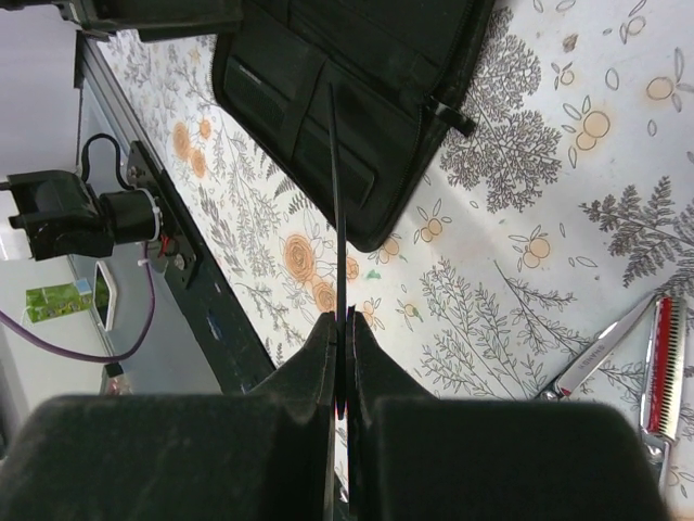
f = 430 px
The distance between the camera and the spot at pixel <359, 20> comes out to 24 centimeters.
The spot at pixel <486, 356> appears at a camera distance of 24 centimeters.
The camera is separated from the spot at pixel <652, 436> by 19 centimeters.
Of the spot at pixel <474, 314> and the spot at pixel <307, 132>, the shallower in depth is the spot at pixel <474, 314>.
